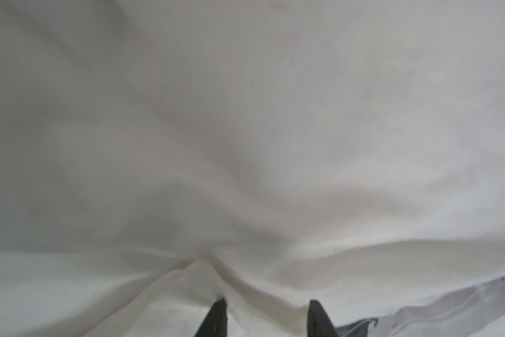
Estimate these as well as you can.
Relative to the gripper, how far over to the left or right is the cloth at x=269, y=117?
0.002m to the right
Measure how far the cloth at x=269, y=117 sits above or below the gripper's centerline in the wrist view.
0.060m up
